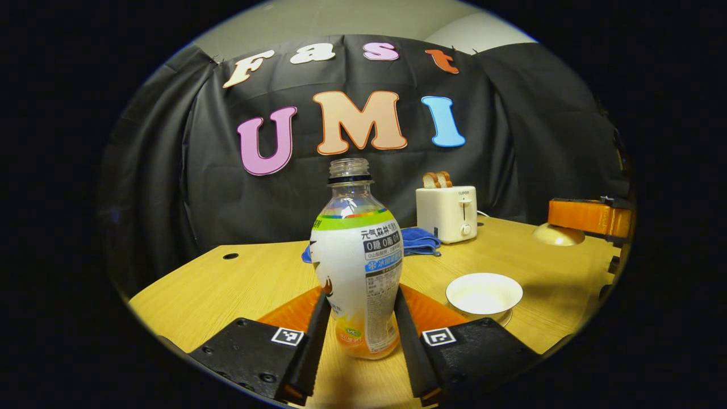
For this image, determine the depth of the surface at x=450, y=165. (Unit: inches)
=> ~27.8 in
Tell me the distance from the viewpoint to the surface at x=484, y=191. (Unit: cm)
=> ~69.7 cm
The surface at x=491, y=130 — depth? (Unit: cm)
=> ~66.5 cm
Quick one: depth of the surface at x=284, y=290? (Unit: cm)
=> ~26.8 cm
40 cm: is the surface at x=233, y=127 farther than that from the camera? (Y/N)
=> Y
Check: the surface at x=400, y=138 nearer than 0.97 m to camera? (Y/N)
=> Y
